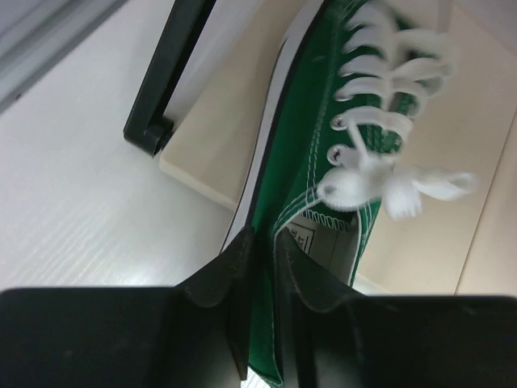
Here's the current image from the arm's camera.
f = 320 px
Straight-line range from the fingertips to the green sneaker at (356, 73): 9.0 cm.
